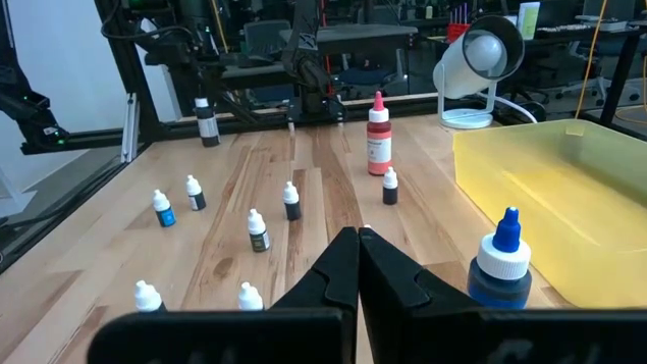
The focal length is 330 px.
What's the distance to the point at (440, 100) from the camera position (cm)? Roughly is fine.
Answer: Approximately 67 cm.
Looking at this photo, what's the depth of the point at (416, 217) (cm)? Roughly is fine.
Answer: Approximately 39 cm.
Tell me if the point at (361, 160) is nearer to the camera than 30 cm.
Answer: No.
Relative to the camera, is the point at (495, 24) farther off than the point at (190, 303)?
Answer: Yes.
